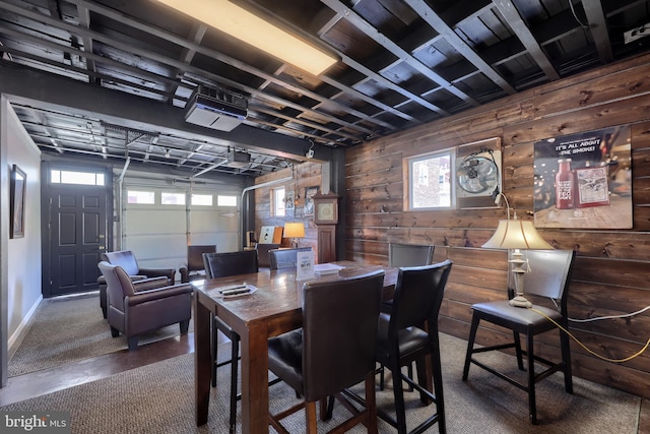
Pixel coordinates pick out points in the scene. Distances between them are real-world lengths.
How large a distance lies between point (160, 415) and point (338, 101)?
3.16m

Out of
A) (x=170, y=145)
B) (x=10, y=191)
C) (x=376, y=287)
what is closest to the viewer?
(x=376, y=287)

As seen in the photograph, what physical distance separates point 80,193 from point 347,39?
5970 mm

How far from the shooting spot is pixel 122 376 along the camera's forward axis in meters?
2.39

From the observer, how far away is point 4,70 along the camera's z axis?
220 centimetres

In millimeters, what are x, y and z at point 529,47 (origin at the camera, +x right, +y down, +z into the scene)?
(1509, -1251, 2025)

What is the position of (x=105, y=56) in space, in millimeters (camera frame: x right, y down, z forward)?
(-1750, -1277, 2186)

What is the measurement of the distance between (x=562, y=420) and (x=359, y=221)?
9.88 feet

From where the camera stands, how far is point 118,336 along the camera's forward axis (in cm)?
326

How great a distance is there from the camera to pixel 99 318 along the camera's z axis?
3881 millimetres

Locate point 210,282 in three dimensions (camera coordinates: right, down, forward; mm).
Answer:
(-849, 483, 2041)

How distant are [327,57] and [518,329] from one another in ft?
7.93

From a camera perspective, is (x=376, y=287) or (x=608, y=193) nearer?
(x=376, y=287)

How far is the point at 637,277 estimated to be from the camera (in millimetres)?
2111

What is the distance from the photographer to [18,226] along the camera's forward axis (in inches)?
129

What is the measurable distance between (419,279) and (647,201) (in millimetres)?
2060

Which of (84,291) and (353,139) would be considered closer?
(353,139)

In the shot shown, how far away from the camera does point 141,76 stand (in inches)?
95.5

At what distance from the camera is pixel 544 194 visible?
2.53 meters

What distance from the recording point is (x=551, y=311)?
84.0 inches

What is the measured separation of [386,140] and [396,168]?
1.49 feet

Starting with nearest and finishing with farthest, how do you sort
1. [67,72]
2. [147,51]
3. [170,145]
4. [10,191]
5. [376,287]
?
[376,287] → [147,51] → [67,72] → [10,191] → [170,145]

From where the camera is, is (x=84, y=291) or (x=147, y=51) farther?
(x=84, y=291)
